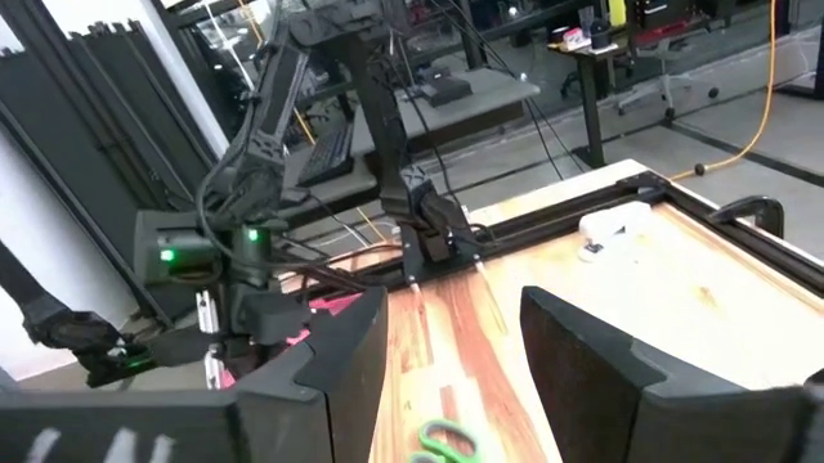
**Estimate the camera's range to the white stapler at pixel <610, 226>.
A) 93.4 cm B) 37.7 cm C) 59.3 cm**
C) 59.3 cm

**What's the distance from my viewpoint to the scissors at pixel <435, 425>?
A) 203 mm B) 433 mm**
B) 433 mm

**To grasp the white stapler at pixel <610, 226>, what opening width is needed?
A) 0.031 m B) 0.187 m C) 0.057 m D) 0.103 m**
C) 0.057 m

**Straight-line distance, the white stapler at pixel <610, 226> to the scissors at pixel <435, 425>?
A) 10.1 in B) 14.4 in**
B) 14.4 in

